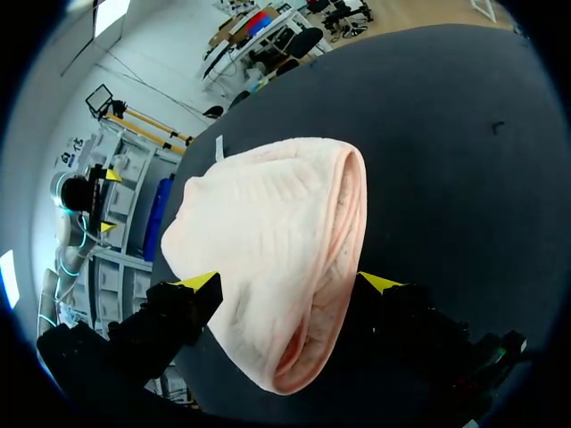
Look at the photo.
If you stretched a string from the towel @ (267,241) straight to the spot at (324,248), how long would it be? 4.7 centimetres
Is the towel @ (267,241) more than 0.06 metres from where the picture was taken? Yes
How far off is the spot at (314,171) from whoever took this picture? 13.7 centimetres
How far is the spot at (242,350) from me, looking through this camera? 10.9 centimetres
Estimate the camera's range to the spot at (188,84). 181.6 centimetres
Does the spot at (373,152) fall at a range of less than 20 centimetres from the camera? Yes
